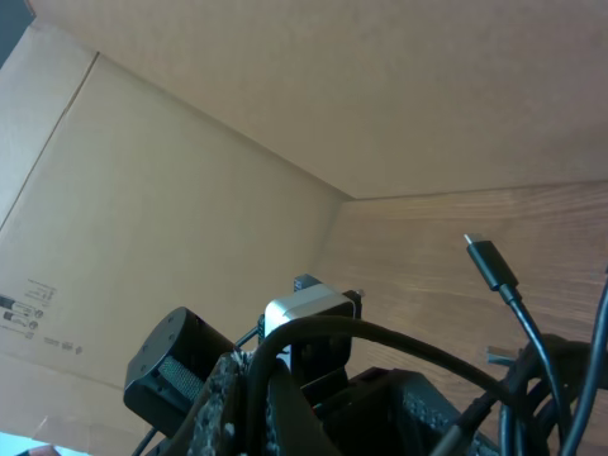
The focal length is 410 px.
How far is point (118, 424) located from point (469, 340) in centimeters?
73.8 centimetres
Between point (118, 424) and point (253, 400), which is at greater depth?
point (118, 424)
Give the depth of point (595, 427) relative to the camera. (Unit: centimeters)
40.9 centimetres
